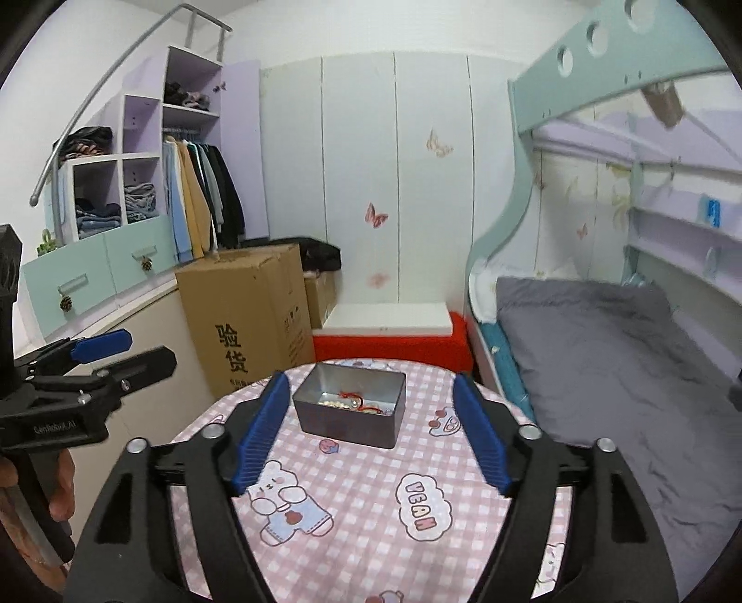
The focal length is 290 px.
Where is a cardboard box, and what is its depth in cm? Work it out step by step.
Pixel: (318, 283)
Endpoints: (319, 272), (323, 326)
Span in the image = √((323 - 319)² + (326 - 272)²) = 54 px
Physical span ≈ 27.0 cm
Depth = focal length · physical span / span in the image = 290 · 27.0 / 54 = 145.0 cm
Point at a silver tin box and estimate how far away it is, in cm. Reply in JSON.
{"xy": [369, 432], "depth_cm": 35.4}
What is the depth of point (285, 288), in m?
1.051
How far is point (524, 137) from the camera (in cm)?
115.8
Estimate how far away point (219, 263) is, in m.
0.986
